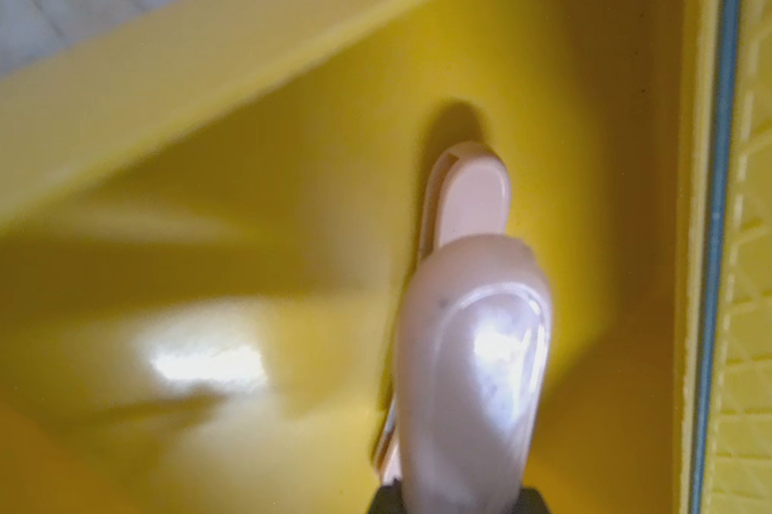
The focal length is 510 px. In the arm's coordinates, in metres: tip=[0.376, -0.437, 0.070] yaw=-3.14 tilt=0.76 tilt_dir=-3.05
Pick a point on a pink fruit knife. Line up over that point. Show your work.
Pink fruit knife: pixel (474, 362)
Where the gripper would land: (441, 499)
Offset right in the image ≈ -0.001 m
Offset up in the image ≈ 0.035 m
Image right, in the arm's axes = (cos(yaw), sin(yaw)) = (cos(-3.14), sin(-3.14)) = (-1.000, -0.002)
Image up, in the arm's axes = (-sin(yaw), cos(yaw)) = (0.002, -1.000)
Move = offset right × image right + offset up × image up = -0.001 × (-1.000, -0.002) + 0.035 × (0.002, -1.000) = (0.001, -0.035) m
Target = tip + move = (0.376, -0.437) + (0.001, -0.035) = (0.377, -0.472) m
Distance to move = √(0.001² + (-0.035)²) = 0.035 m
Lined up already (within 0.02 m)? 0.035 ≥ 0.02, so no
